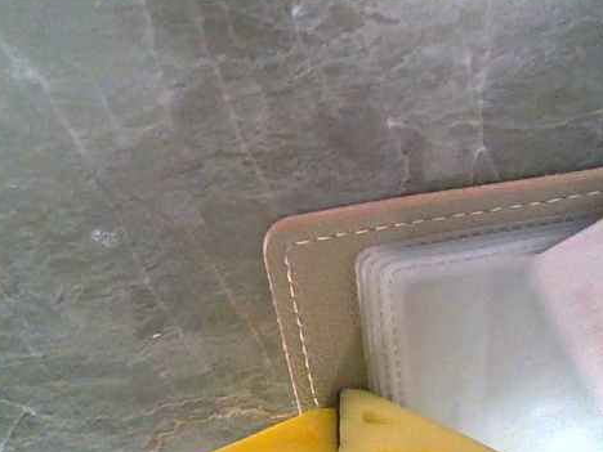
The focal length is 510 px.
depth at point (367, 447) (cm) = 7
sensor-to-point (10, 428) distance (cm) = 9
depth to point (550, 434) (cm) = 9
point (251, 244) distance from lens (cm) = 8
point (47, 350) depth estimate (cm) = 9
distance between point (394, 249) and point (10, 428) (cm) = 8
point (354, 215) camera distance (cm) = 8
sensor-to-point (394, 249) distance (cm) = 8
